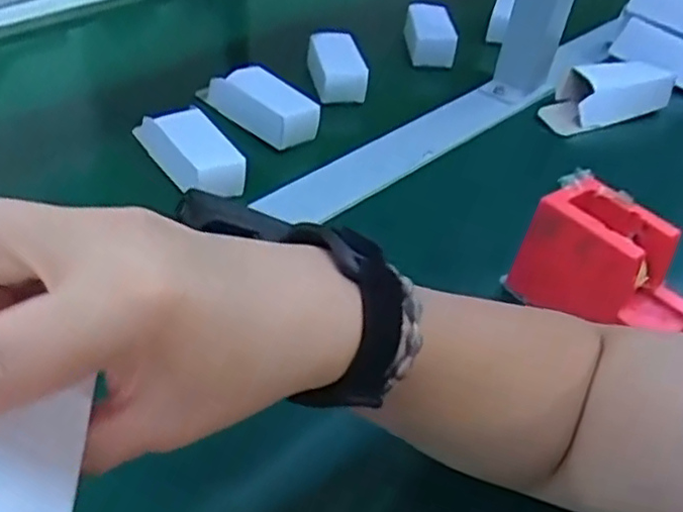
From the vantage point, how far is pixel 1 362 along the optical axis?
14.2cm

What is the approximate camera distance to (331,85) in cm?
68.0

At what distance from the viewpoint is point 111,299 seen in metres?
0.156

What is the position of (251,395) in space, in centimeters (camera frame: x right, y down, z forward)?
(-2.5, 3.9, 19.3)

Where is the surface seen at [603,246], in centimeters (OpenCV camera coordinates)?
(14.9, -0.5, 41.5)

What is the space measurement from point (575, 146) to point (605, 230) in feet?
0.920

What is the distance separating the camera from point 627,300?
1.404 feet

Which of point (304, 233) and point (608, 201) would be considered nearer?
point (304, 233)

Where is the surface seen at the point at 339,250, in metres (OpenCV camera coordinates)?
(-0.001, -0.002, 0.230)

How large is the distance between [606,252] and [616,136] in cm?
32.5

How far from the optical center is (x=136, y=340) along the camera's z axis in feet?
0.526

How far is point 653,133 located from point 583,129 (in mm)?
88

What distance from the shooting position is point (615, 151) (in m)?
0.702

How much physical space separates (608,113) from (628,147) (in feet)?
0.143

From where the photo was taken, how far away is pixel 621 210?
0.451 metres

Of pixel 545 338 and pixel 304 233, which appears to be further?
pixel 545 338

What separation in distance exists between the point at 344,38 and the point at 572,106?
0.232 m

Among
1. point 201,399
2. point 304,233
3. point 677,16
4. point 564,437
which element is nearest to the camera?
point 201,399

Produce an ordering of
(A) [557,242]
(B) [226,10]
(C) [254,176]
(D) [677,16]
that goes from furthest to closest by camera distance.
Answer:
(B) [226,10], (D) [677,16], (C) [254,176], (A) [557,242]

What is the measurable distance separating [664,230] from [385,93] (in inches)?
19.30

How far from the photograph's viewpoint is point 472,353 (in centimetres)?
30.5

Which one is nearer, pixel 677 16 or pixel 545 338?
pixel 545 338

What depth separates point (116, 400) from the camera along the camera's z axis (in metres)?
0.183
